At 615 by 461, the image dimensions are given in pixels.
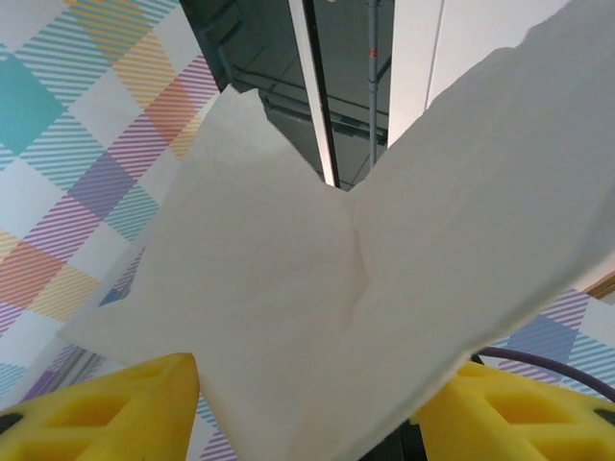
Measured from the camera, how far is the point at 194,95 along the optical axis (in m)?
0.68

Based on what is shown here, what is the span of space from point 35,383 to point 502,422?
817 millimetres

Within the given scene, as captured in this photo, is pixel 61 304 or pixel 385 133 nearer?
pixel 61 304

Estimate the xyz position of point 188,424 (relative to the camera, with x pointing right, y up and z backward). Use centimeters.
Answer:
(-2.7, -4.5, -8.8)

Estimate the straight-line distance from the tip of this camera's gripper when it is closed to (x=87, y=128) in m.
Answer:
0.58

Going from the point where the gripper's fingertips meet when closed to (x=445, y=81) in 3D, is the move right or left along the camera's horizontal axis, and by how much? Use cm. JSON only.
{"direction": "right", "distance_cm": 69.2}

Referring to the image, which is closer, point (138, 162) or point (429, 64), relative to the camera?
point (138, 162)

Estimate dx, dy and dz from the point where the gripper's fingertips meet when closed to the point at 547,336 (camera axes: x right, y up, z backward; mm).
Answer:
(403, -138, -522)

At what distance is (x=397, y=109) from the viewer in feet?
6.94

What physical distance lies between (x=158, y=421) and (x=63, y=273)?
65.6 centimetres

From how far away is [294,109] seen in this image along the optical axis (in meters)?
3.05

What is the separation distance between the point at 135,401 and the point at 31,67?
0.54 m

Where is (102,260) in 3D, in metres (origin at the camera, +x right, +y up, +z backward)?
(-0.358, -0.052, -0.673)

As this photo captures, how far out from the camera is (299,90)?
9.766 ft

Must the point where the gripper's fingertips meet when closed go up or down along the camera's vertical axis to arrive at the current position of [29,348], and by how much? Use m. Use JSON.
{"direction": "down", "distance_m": 0.157}

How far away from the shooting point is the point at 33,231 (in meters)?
0.54

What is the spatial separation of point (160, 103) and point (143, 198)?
17.6cm

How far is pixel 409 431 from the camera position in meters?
0.13

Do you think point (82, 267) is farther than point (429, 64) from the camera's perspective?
No

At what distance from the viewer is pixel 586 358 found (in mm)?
597

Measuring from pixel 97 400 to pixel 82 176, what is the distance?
1.938ft

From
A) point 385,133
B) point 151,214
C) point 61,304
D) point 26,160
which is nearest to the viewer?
point 26,160

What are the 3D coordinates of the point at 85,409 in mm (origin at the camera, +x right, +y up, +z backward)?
(-41, -34, -70)

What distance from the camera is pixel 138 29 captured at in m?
0.54

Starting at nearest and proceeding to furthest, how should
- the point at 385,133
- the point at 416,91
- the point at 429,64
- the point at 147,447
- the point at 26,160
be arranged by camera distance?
1. the point at 147,447
2. the point at 26,160
3. the point at 429,64
4. the point at 416,91
5. the point at 385,133

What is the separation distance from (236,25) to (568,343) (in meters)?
2.90

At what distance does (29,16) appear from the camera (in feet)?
1.41
